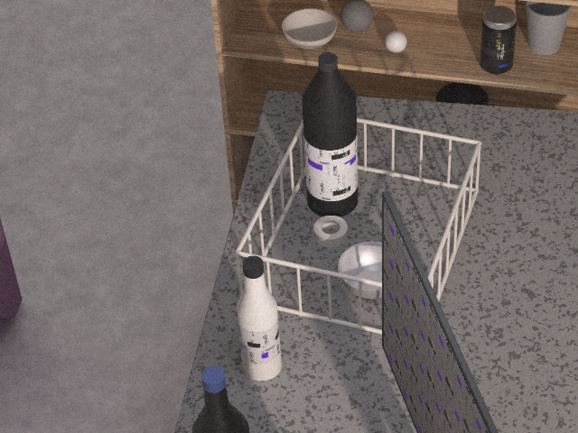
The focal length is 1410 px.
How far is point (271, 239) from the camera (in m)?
2.36
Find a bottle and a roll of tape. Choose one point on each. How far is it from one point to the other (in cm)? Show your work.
Bottle: pixel (330, 141), depth ≈ 228.2 cm
Roll of tape: pixel (332, 237), depth ≈ 234.5 cm
Difference across the image ≈ 15.7 cm
Depth difference = 234.5 - 228.2 = 6.3 cm
Straight-line distance = sqrt(difference across the image^2 + depth difference^2) = sqrt(15.7^2 + 6.3^2) = 16.9 cm
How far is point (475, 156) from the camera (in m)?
2.33
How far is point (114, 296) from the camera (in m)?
3.22
